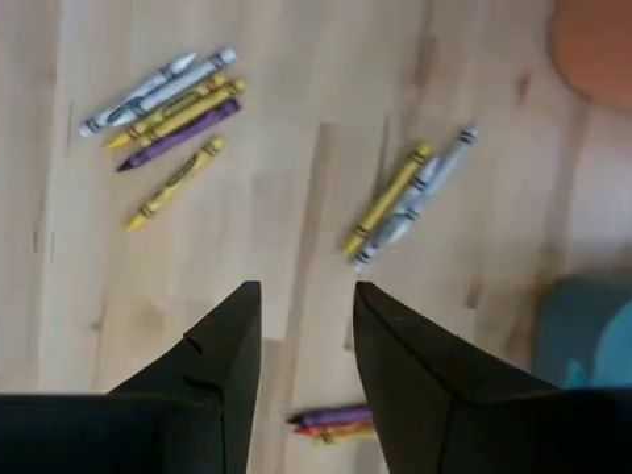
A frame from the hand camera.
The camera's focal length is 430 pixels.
Distance of pixel (55, 270) from camera < 22 in?
A) No B) Yes
B
the camera and pixel (447, 196) less than 6 in apart?
A) Yes B) No
B
What's the distance between pixel (393, 94) and pixel (323, 246)?
A) 4.3 in B) 7.9 in C) 2.4 in D) 1.3 in
A
Need depth of pixel (576, 265) from the camera.
A) 5.6 in B) 12.3 in
B
Please report the distance between the lens and pixel (149, 65).
A) 17.1 in B) 10.6 in
B
